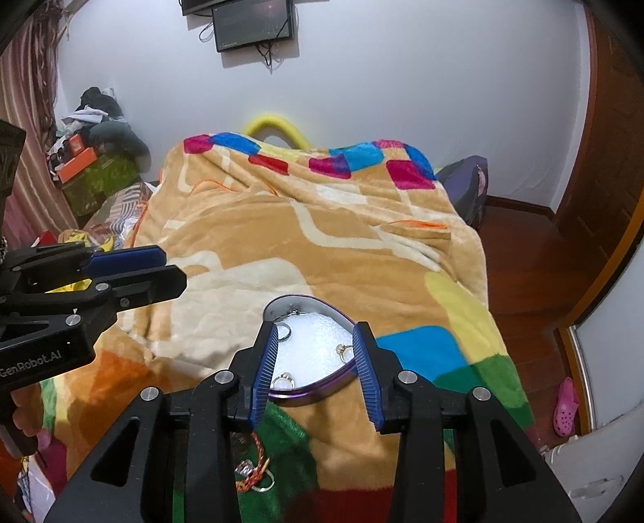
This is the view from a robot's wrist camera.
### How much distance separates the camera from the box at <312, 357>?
199 mm

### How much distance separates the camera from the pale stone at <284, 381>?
177 mm

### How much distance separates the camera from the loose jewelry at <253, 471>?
133 mm

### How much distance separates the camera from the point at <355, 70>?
995 mm

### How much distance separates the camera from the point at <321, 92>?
1096 mm

